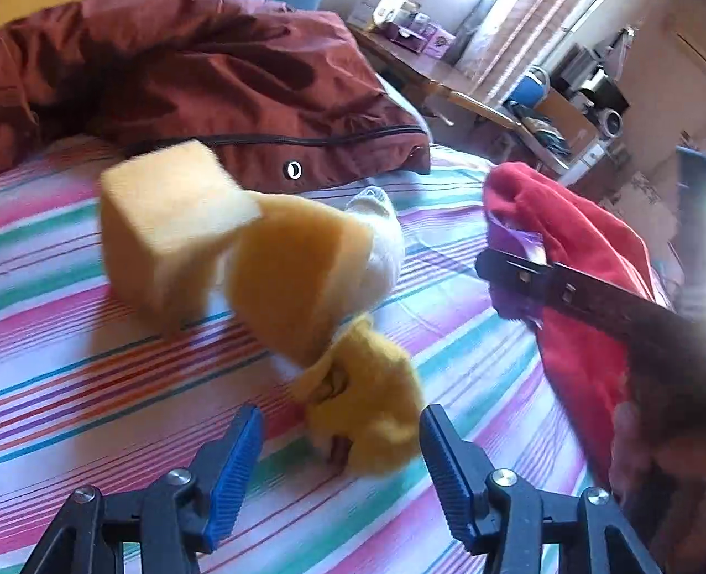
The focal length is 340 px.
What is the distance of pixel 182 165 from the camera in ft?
0.388

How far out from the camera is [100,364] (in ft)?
0.409

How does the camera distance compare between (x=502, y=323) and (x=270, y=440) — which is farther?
(x=502, y=323)

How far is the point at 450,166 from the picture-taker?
1.410 ft

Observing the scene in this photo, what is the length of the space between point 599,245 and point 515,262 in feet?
0.790

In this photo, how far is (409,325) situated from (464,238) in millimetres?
150

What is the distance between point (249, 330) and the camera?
175 millimetres

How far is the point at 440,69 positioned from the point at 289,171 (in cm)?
95.5

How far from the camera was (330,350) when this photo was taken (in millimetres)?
131

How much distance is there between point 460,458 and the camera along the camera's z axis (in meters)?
0.082

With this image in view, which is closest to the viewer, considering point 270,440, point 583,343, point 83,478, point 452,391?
point 83,478

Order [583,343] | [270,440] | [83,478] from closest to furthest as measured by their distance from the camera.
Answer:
[83,478] → [270,440] → [583,343]

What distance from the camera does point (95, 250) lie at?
153mm

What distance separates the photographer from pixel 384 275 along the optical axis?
0.187m

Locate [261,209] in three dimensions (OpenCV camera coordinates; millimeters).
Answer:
(-38, -34, 139)

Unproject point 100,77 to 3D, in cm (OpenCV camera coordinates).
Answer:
(-18.2, -16.2, 16.3)

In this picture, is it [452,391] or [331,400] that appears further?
[452,391]

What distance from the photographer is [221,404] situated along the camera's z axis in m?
0.145

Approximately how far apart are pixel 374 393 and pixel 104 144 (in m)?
0.259

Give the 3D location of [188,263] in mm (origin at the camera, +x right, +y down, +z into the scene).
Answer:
(-60, -10, 115)

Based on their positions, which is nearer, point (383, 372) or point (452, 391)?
point (383, 372)

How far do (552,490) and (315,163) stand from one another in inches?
12.60

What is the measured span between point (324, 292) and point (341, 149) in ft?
0.616
